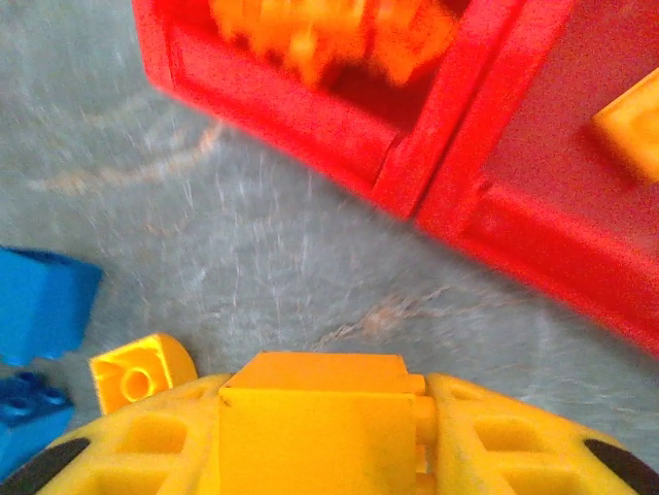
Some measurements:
[INFO] nearer of the orange brick located at (313,423) and the spot at (542,400): the orange brick located at (313,423)
[INFO] the spot at (56,29) camera depth: 209 millimeters
[INFO] which nearer the spot at (180,400) vs the spot at (448,322): the spot at (180,400)
[INFO] the spot at (102,97) depth from viewpoint: 199 millimeters
